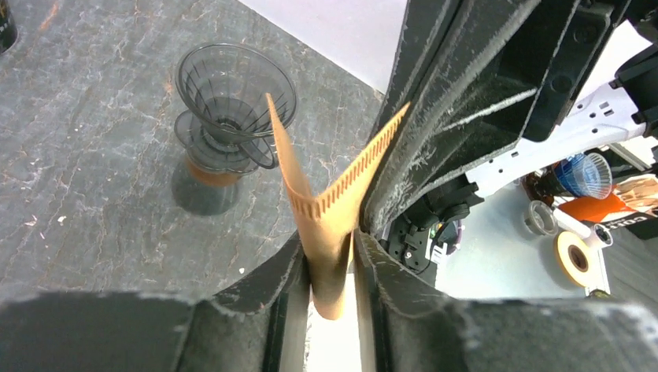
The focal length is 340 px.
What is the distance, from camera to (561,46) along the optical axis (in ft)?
0.368

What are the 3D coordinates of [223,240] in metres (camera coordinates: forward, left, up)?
(0.440, 0.136, -0.070)

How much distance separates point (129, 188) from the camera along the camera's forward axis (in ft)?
1.371

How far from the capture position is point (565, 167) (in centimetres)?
74.2

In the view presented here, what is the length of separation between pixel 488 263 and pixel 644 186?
38.5cm

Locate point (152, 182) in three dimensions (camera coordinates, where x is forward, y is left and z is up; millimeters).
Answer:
(433, 224, 4)

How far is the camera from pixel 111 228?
39.0 centimetres

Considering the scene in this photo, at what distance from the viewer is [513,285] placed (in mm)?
635

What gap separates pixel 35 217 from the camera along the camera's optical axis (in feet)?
1.196

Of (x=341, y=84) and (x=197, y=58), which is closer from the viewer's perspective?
(x=197, y=58)

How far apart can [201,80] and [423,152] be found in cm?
25.1

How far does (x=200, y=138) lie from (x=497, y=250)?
0.586 meters

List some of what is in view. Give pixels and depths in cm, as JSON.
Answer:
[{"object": "dripper", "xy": [232, 96], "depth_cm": 33.2}]

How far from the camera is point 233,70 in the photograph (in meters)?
0.322

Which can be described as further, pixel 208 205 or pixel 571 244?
pixel 571 244

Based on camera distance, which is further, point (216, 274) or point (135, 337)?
point (216, 274)

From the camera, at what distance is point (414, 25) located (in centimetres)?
10.3

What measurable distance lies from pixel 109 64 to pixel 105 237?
25.4 cm
